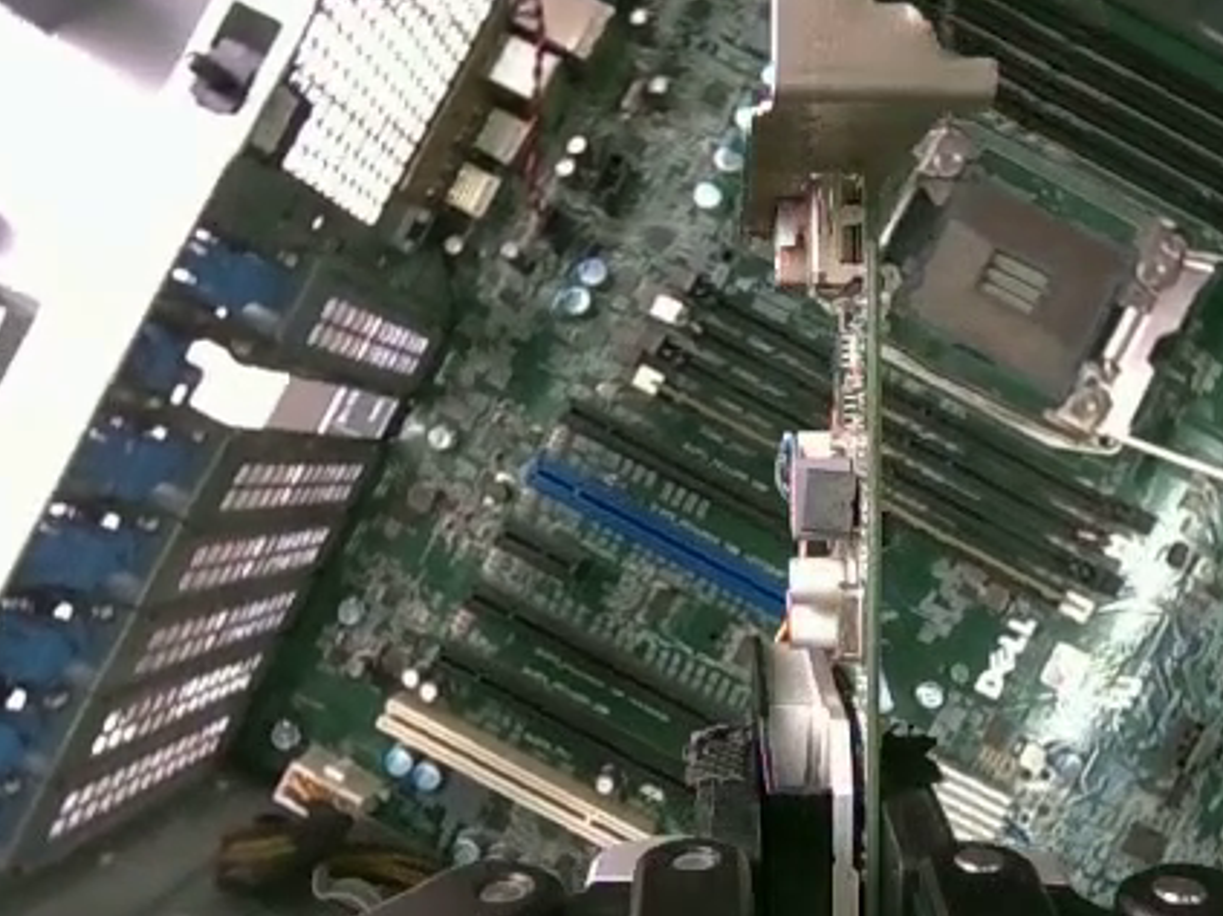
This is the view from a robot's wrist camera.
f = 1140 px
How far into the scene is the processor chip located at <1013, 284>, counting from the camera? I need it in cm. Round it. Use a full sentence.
From where the picture was taken, the processor chip located at <1013, 284> is about 34 centimeters away.
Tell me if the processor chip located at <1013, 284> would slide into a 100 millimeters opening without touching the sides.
yes
